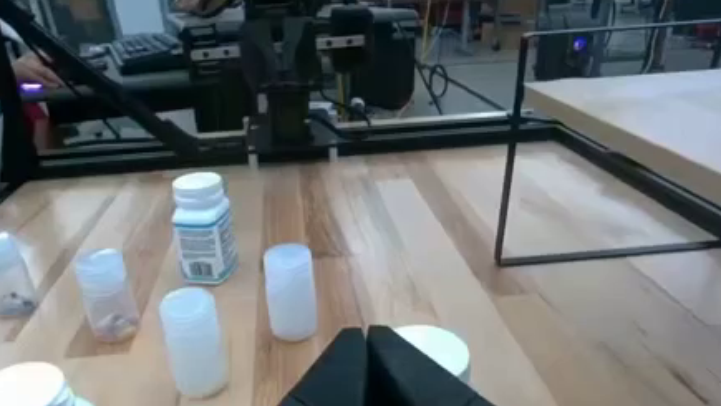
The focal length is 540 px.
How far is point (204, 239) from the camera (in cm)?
42.7
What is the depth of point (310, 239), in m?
0.509
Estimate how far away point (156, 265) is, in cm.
48.0
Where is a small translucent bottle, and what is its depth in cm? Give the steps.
Location: (111, 307)
Edges: (94, 251), (120, 340)
Apparent size = sqrt((120 - 94)^2 + (340 - 251)^2) = 93 px
Actual size ≈ 6.7 cm
Depth = focal length * actual size / apparent size = 540 * 6.7 / 93 = 38.9 cm
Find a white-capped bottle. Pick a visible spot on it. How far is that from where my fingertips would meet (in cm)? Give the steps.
Where the fingertips would meet: pixel (367, 350), depth ≈ 10.9 cm
White-capped bottle: pixel (203, 232), depth ≈ 42.4 cm
Ahead = object depth - fingertip depth = 42.4 - 10.9 = 31.5 cm
Right of the fingertips ≈ -9.9 cm
Down from the fingertips ≈ -3.9 cm
Distance = sqrt(ahead^2 + right^2 + down^2) = sqrt(31.5^2 + (-9.9)^2 + (-3.9)^2) = 33.2 cm
